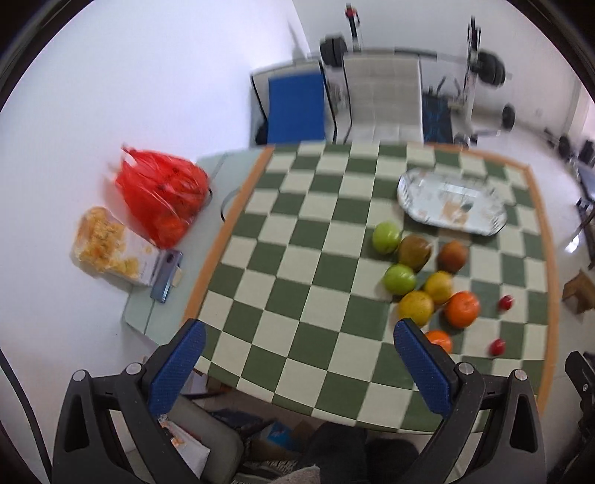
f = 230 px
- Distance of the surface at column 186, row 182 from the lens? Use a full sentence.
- The camera is separated from the surface at column 186, row 182 by 0.584 m.
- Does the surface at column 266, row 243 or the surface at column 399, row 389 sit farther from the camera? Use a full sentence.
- In terms of distance to the camera, between the surface at column 266, row 243 and the surface at column 399, row 389 the larger belongs to the surface at column 266, row 243.
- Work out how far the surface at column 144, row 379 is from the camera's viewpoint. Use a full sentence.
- Seen from the camera, the surface at column 144, row 379 lies at a depth of 0.062 m.
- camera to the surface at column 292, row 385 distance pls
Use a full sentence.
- The estimated depth of the surface at column 292, row 385 from the camera is 0.371 m.
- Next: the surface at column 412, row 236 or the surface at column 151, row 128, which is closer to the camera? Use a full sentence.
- Measured from the camera, the closer of the surface at column 412, row 236 and the surface at column 151, row 128 is the surface at column 412, row 236.
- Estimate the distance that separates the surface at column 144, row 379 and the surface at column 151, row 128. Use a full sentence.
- The real-world distance between the surface at column 144, row 379 and the surface at column 151, row 128 is approximately 0.830 m.
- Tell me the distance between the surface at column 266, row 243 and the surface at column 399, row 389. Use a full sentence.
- The Euclidean distance from the surface at column 266, row 243 to the surface at column 399, row 389 measures 0.413 m.
